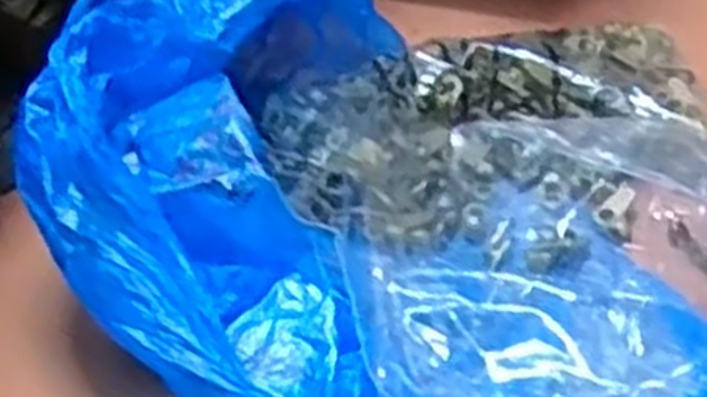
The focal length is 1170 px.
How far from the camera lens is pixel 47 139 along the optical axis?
35.9 cm

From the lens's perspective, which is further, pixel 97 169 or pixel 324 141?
pixel 324 141

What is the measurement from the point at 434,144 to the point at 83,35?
12.6 centimetres

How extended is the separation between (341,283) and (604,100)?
0.122 metres

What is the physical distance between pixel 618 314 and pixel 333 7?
0.167m

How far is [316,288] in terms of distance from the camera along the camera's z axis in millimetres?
355

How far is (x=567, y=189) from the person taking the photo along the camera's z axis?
40.1cm

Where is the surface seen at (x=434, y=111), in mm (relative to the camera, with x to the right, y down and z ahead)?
(29, -32, 424)

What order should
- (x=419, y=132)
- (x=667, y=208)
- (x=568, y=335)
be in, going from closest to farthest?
(x=568, y=335)
(x=667, y=208)
(x=419, y=132)

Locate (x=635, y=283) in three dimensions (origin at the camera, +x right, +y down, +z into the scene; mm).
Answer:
(91, 27, 368)

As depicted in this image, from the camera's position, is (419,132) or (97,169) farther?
(419,132)

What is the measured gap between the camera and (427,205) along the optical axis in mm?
409

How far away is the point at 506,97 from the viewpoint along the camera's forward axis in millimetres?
418

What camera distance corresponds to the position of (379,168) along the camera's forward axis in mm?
419

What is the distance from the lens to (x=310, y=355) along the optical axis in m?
0.339

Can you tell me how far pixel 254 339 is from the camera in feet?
1.117

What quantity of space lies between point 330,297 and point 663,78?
161 mm

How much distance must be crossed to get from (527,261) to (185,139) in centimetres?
11.6

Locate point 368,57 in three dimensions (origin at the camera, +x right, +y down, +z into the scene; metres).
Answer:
(0.006, -0.055, 0.459)

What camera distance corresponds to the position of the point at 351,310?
353 millimetres

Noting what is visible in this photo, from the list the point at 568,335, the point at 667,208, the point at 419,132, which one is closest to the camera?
the point at 568,335

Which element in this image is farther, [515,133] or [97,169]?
[515,133]

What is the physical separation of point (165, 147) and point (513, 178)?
0.399ft
